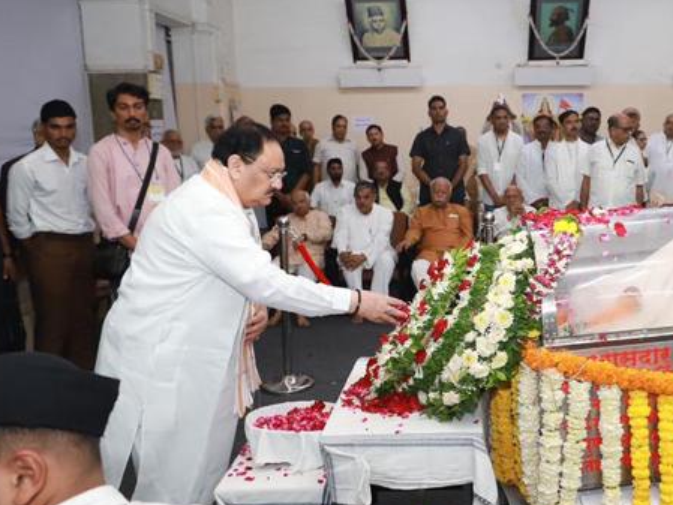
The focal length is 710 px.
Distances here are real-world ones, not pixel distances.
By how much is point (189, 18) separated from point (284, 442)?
7432mm

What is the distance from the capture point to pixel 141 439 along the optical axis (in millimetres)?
2828

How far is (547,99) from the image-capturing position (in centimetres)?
971

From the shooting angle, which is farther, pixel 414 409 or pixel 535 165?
pixel 535 165

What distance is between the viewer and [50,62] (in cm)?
727

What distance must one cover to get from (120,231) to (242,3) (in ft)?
20.0

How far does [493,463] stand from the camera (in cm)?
301

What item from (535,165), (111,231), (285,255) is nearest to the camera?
(111,231)

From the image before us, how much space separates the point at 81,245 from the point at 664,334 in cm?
430

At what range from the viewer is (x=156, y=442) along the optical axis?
9.30 ft

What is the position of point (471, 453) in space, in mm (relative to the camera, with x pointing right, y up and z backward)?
(509, -747, -2599)

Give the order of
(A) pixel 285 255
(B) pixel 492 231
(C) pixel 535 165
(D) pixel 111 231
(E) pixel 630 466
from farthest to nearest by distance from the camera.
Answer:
(C) pixel 535 165, (A) pixel 285 255, (D) pixel 111 231, (B) pixel 492 231, (E) pixel 630 466

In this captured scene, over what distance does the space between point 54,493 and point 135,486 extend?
1861 millimetres

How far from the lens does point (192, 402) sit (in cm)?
282

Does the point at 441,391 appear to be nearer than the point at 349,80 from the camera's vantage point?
Yes

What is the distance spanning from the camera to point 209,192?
2.72m

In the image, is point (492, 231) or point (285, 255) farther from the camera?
point (285, 255)

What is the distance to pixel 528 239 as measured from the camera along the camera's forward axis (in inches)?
108

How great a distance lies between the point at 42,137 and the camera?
6.33 m

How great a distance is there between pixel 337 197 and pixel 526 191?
7.04 ft

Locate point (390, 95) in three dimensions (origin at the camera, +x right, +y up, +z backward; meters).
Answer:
(0.81, 2.23, -10.07)

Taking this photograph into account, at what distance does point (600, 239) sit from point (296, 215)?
16.4ft

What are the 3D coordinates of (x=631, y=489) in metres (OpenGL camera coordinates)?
(1.07, -0.87, -2.42)
